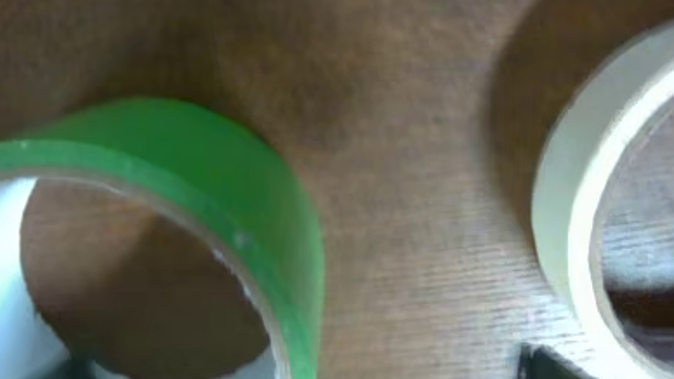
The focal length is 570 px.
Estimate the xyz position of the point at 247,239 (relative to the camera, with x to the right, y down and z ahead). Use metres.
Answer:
(-0.015, 0.008, 0.093)

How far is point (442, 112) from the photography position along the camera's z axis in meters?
0.138

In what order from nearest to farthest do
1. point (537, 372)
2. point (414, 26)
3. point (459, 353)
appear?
point (537, 372)
point (414, 26)
point (459, 353)

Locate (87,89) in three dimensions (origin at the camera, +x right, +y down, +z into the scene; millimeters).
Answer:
(-62, -25, 136)

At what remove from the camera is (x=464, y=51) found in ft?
0.439

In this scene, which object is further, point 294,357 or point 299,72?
point 299,72

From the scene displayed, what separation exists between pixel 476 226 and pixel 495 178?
0.53 inches

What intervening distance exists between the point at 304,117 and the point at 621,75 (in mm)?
72

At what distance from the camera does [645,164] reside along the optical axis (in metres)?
0.142

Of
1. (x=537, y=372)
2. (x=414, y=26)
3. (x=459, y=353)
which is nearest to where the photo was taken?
(x=537, y=372)

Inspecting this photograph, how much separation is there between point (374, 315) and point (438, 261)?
0.075 ft

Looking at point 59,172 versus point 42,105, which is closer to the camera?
point 59,172

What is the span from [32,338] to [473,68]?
13.4 cm

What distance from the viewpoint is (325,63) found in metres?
0.135

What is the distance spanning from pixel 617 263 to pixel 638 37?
0.057m

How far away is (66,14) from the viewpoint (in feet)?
0.430

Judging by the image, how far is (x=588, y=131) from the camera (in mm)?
123

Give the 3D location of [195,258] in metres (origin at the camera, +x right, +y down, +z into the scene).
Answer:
(-0.038, 0.018, 0.150)

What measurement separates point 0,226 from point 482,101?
0.406ft

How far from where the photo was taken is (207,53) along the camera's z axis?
0.134m

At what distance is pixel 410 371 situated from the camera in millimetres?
160

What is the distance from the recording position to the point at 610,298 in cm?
15.2

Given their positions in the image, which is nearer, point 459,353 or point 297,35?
point 297,35
